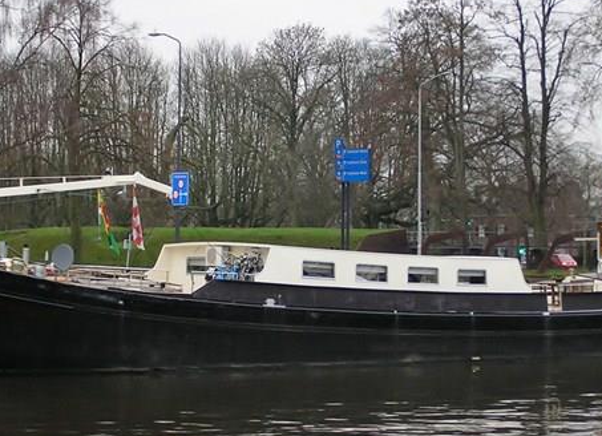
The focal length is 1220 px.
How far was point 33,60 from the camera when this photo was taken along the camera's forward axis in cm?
4966

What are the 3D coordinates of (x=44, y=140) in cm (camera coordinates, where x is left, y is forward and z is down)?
(1020, 4906, -309)

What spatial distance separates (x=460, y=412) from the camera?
884 inches

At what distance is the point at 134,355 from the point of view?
2814cm

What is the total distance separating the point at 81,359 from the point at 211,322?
3.10 metres

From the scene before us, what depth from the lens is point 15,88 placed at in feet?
167

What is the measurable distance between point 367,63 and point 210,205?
13167 mm

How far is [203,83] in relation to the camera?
75302mm

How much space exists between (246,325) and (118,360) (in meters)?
3.11

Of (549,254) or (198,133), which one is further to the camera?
(198,133)

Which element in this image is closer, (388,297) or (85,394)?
(85,394)

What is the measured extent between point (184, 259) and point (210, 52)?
160ft

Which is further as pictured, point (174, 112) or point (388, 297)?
point (174, 112)

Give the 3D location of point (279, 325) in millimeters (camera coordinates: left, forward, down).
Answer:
(508, 29248, 2559)

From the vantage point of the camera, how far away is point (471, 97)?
54.9 metres

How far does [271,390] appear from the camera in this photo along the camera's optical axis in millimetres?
25744

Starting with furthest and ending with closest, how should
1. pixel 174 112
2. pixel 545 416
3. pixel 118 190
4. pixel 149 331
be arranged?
1. pixel 174 112
2. pixel 118 190
3. pixel 149 331
4. pixel 545 416

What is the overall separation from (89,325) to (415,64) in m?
28.9

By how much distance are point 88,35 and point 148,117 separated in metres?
8.72

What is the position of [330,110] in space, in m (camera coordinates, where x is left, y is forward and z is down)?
(-1.76, 73.80, -6.44)

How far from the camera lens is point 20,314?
2724 cm

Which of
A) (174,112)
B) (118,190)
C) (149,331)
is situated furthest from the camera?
(174,112)

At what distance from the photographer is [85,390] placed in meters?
25.3
